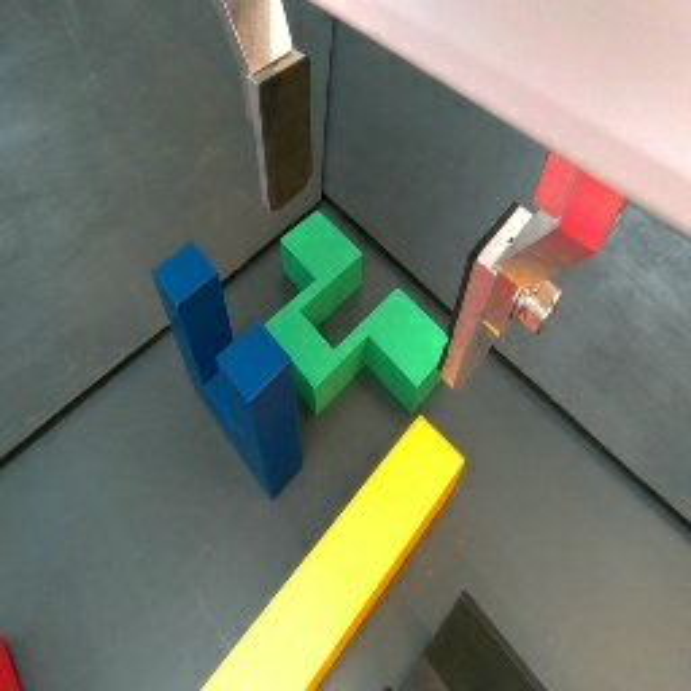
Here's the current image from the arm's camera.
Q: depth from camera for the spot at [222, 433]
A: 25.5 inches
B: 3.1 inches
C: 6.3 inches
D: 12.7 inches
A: D
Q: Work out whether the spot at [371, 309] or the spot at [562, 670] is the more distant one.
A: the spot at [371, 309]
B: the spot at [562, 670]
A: A
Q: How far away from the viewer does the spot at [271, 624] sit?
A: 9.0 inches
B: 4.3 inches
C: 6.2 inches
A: A
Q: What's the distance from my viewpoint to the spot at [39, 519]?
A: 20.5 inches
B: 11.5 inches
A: B
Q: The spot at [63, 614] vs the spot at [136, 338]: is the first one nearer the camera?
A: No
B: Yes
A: B
